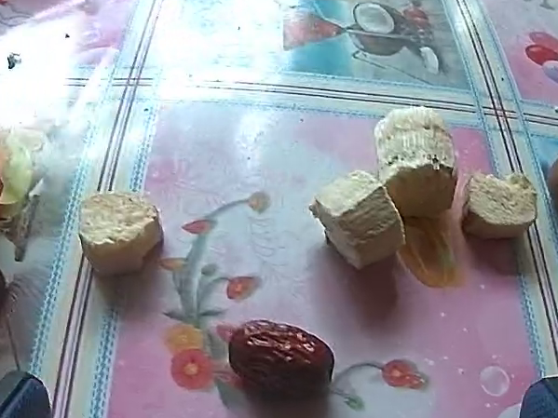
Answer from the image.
Since the pale beige cut fruit chunk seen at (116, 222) won't move, the date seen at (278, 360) must go to the left in the image to meet it.
Along the image's vertical axis, the date is displaced from the pale beige cut fruit chunk in this direction: down.
